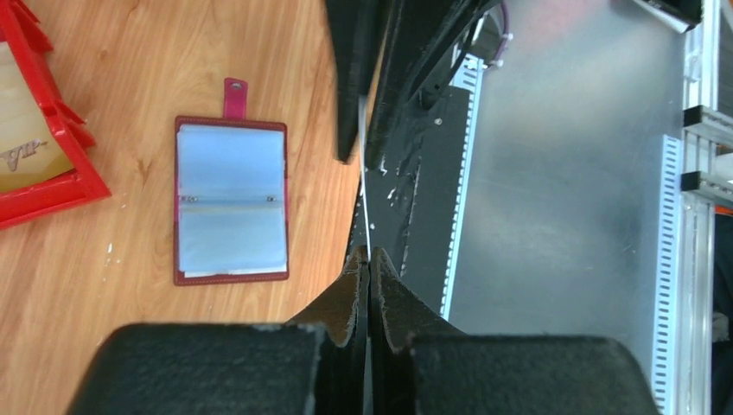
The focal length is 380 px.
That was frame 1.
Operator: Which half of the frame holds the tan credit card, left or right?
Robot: Left
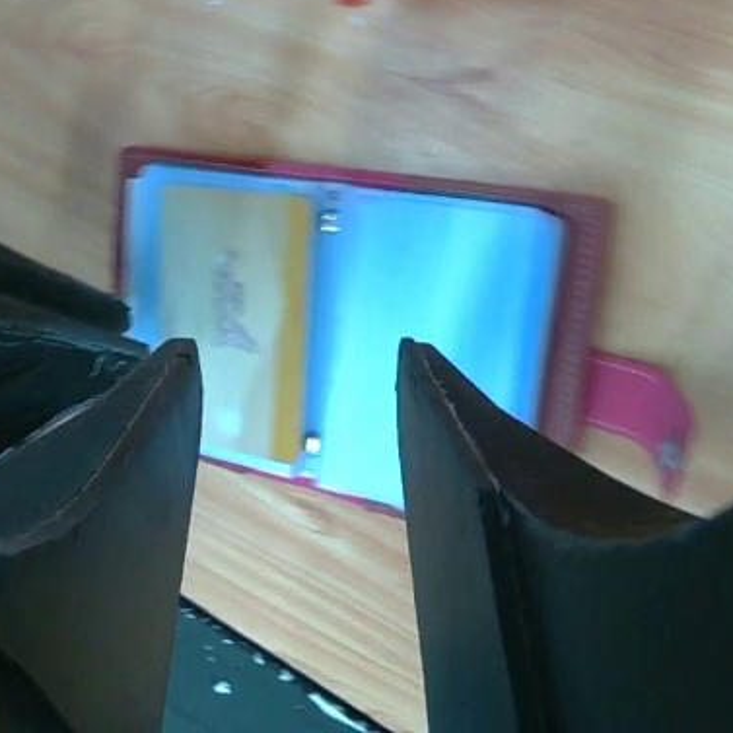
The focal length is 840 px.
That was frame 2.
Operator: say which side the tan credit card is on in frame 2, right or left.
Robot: Left
